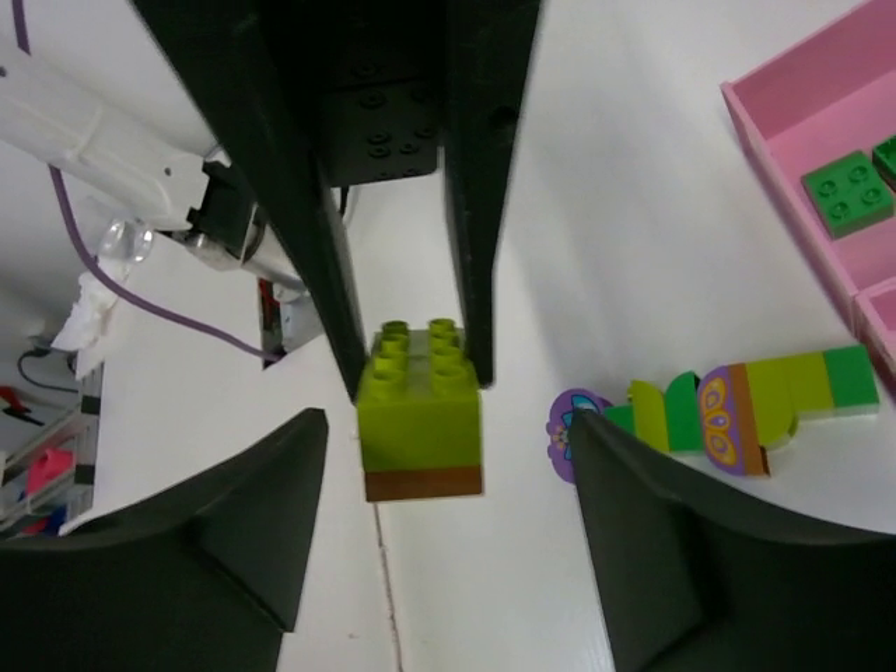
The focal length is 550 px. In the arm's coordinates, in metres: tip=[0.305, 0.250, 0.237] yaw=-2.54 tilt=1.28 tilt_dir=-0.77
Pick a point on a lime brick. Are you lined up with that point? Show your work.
Lime brick: pixel (417, 395)
Spot straight below the gripper: (448, 422)
Offset right in the image ≈ 0.000 m
Offset up in the image ≈ 0.005 m
Image right, in the arm's axes = (cos(yaw), sin(yaw)) = (cos(-2.54), sin(-2.54)) = (-0.824, -0.566)
Image up, in the arm's axes = (-sin(yaw), cos(yaw)) = (0.566, -0.824)
Move = offset right * image right + offset up * image up = 0.000 * (-0.824, -0.566) + 0.005 * (0.566, -0.824) = (0.003, -0.004) m
Target = tip + move = (0.305, 0.250) + (0.003, -0.004) = (0.308, 0.246) m
Distance to move = sqrt(0.003^2 + (-0.004)^2) = 0.005 m
Lined up (within 0.02 m)? 0.005 < 0.02, so yes
